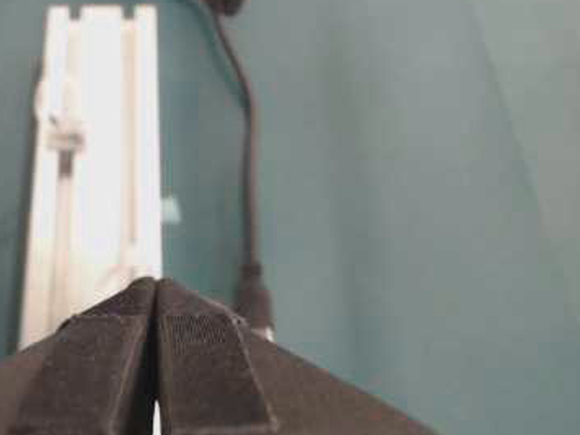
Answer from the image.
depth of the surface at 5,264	48.0 cm
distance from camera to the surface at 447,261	50.6 cm
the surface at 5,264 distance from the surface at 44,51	15.9 cm
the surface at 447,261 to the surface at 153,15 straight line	22.5 cm
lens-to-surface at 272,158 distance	54.4 cm
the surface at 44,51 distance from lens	58.6 cm
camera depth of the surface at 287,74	59.0 cm
